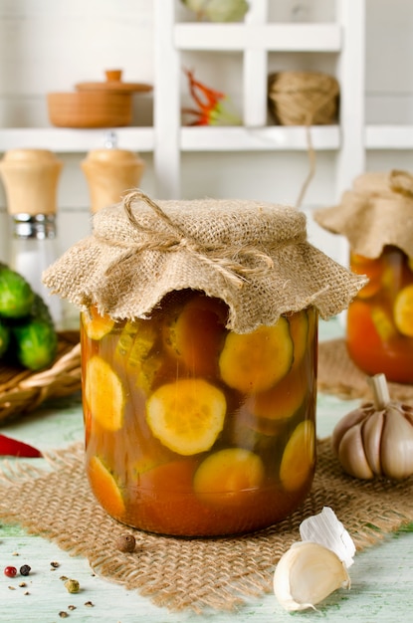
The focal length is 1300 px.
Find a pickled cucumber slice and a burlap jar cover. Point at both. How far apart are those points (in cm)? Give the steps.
Pickled cucumber slice: at (198, 333), depth ≈ 51.7 cm
Burlap jar cover: at (202, 260), depth ≈ 50.9 cm
Gap in the image plane ≈ 2.9 cm
Depth gap = 51.7 - 50.9 = 0.8 cm
Distance = √(gap in the image plane² + depth gap²) = √(2.9² + 0.8²) = 3.0 cm
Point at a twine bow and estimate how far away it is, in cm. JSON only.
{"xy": [198, 249], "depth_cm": 51.3}
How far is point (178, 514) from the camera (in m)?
0.53
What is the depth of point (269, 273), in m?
0.52
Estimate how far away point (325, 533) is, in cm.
52.5
